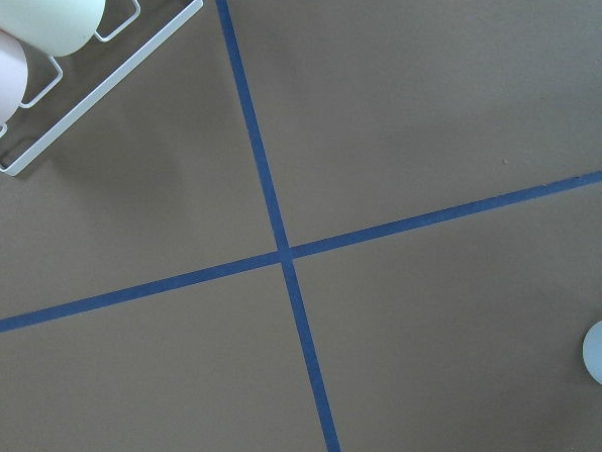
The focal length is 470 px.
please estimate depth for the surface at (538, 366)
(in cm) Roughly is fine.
39

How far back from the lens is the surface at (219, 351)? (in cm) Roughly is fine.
38

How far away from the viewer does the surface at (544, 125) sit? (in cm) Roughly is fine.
42

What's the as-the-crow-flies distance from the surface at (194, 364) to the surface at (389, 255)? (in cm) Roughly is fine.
18

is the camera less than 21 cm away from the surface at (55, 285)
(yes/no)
No

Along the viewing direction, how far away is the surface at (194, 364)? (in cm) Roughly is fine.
38

